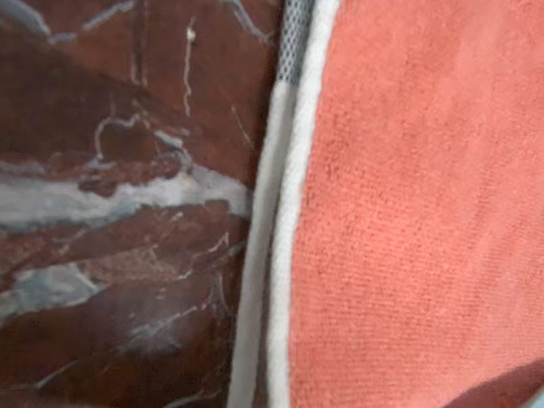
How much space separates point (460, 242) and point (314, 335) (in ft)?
0.198

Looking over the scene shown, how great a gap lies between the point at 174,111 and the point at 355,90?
1.83 inches

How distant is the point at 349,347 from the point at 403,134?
0.185ft

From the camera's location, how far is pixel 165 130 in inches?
3.76

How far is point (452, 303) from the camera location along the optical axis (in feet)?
0.477

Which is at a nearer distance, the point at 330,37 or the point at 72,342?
the point at 72,342

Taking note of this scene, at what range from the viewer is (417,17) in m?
0.124

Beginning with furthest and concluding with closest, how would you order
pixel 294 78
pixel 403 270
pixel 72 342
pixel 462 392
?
pixel 462 392 → pixel 403 270 → pixel 294 78 → pixel 72 342

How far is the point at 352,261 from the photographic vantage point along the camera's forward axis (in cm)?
12.0

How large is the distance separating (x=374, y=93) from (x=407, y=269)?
4.7cm

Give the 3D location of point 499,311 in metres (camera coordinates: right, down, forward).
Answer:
(0.085, 0.038, 0.164)

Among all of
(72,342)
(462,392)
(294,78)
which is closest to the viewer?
(72,342)

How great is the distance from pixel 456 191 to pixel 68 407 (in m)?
0.118

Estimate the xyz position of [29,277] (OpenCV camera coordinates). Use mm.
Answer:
(-44, 13, 82)

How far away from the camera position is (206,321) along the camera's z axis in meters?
0.103

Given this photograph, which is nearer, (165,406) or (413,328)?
(165,406)

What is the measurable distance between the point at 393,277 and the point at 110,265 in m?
0.077

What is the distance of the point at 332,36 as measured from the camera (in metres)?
0.112

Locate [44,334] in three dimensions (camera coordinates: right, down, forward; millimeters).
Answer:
(-43, 23, 84)

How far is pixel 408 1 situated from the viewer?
12.2 cm

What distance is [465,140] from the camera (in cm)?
13.9

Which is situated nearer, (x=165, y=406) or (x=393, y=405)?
(x=165, y=406)

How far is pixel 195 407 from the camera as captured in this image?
0.338ft
